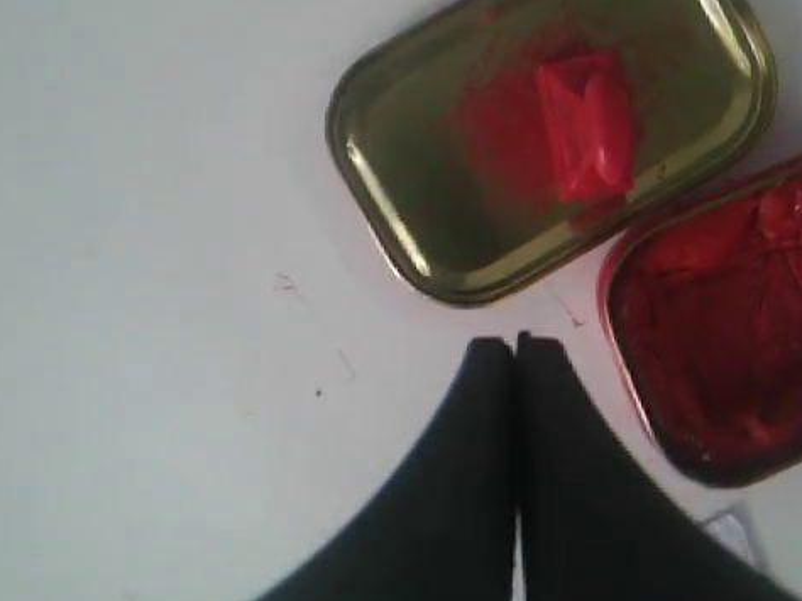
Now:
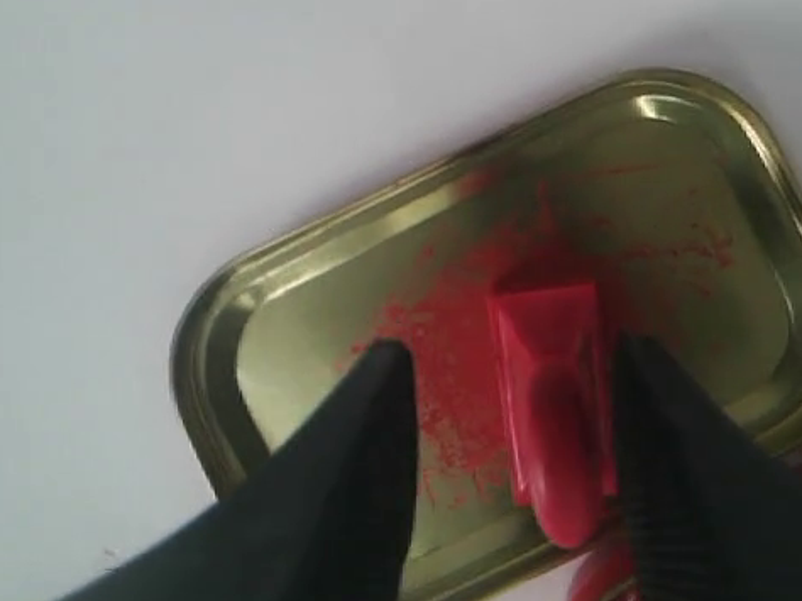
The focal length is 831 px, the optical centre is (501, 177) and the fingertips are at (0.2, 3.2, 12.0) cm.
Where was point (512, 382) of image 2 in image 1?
[562, 119]
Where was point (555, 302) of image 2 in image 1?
[587, 65]
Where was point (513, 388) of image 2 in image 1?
[562, 123]
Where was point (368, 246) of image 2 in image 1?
[450, 44]
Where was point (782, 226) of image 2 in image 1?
[726, 16]
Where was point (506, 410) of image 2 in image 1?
[557, 142]
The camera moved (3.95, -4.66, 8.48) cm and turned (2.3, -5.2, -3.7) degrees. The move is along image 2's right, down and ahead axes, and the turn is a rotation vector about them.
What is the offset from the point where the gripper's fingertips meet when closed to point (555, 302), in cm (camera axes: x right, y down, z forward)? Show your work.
Match in image 1: (587, 65)
Lens distortion: small
Corrected for the turn = (587, 65) rotated by (-2.3, 5.2, 3.7) degrees = (670, 106)
Shift in y = 106 - 302 = -196 px
Pixels from centre = 106 - 177 = -71 px
Depth = (focal length * move down - pixels from centre * move ahead) / shift = (831 * (-4.66) - (-71) * 8.48) / (-196) = (-3872.46 - (-602.08)) / (-196) = -3270.38 / (-196) = 16.7 cm
Right of the camera = (x - centre x) * depth / focal length = (555 - 501) * 16.7 / 831 = 1.1 cm
Down from the camera = (y - centre y) * depth / focal length = (302 - 177) * 16.7 / 831 = 2.5 cm
From the fingertips = (right, down, depth) - fingertips = (1.1, 2.5, 16.7) - (0.2, 3.2, 12.0) = (0.9, -0.7, 4.7) cm
Between the fingers? no
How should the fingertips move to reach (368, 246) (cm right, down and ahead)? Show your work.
Match in image 1: (450, 44)
Lens distortion: small
Corrected for the turn = (450, 44) rotated by (-2.3, 5.2, 3.7) degrees = (533, 78)
Shift in y = 78 - 246 = -168 px
Pixels from centre = 78 - 177 = -99 px
Depth = (focal length * move down - pixels from centre * move ahead) / shift = (831 * (-4.66) - (-99) * 8.48) / (-168) = (-3872.46 - (-839.52)) / (-168) = -3032.94 / (-168) = 18.1 cm
Right of the camera = (x - centre x) * depth / focal length = (368 - 501) * 18.1 / 831 = -2.9 cm
Down from the camera = (y - centre y) * depth / focal length = (246 - 177) * 18.1 / 831 = 1.5 cm
From the fingertips = (right, down, depth) - fingertips = (-2.9, 1.5, 18.1) - (0.2, 3.2, 12.0) = (-3.1, -1.7, 6.1) cm
Between the fingers? no
